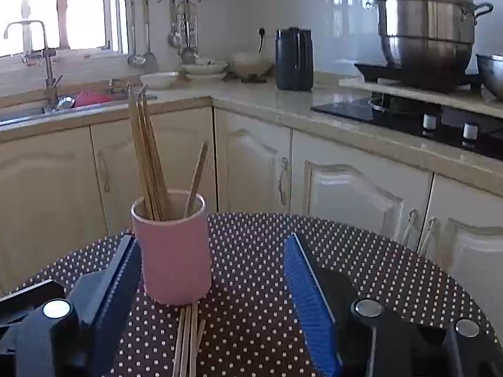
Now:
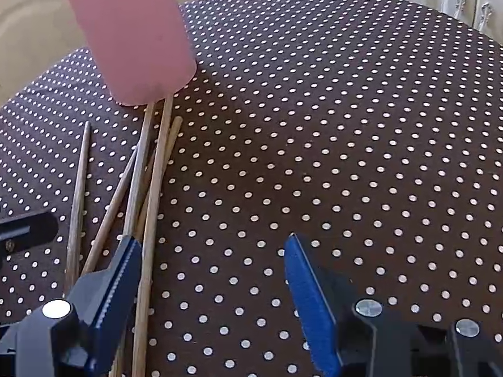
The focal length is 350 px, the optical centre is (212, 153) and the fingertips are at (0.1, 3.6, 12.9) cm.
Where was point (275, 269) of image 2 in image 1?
out of view
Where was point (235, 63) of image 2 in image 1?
[240, 282]
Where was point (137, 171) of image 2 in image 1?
[177, 357]
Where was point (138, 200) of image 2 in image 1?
out of view
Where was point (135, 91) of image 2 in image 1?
[169, 296]
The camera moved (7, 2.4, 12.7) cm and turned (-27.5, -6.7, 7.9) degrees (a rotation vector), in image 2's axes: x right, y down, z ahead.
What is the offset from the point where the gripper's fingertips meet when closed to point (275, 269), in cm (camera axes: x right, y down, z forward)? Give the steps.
In image 1: out of view, so can't triangulate
Depth ≈ 16.1 cm
Right of the camera ≈ 3.1 cm
Down from the camera ≈ 5.7 cm
Offset = (right, down, depth) − fingertips = (3.1, 5.7, 16.1) − (0.1, 3.6, 12.9) = (3.0, 2.1, 3.2) cm
Between the fingers? no
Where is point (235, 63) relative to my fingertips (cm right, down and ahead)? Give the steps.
In image 1: (240, 282)
Lens distortion: small
With the camera's turn undone = (240, 282) rotated by (27.5, 6.7, -7.9) degrees = (285, 102)
Shift in x = 285 − 235 = 50 px
Pixels from centre = 285 − 212 = 73 px
Depth = (focal length × move right − pixels from centre × move ahead) / shift = (350 × 7 − 73 × 12.7) / 50 = (2450 − 927.1) / 50 = 1522.9 / 50 = 30.5 cm
Right of the camera ≈ 2.1 cm
Down from the camera ≈ -8.0 cm
Offset = (right, down, depth) − fingertips = (2.1, -8.0, 30.5) − (0.1, 3.6, 12.9) = (2.0, -11.6, 17.6) cm
Between the fingers? no
